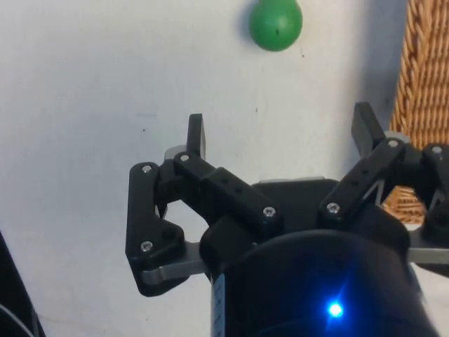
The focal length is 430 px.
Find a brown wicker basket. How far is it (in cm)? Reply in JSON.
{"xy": [421, 105], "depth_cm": 40.6}
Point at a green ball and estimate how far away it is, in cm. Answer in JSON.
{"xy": [275, 19], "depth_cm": 32.6}
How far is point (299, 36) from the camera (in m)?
0.375
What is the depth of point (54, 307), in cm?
60.9
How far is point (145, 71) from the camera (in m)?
0.392
